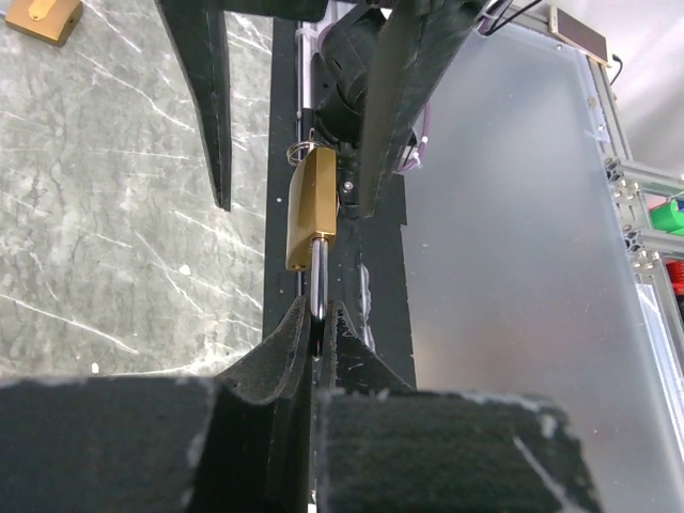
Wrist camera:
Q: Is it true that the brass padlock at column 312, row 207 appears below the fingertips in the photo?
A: No
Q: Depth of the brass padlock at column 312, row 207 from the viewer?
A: 13.3 cm
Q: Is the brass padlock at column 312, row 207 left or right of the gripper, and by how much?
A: Left by 0.3 cm
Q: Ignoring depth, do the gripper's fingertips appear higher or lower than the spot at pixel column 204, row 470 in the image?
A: Higher
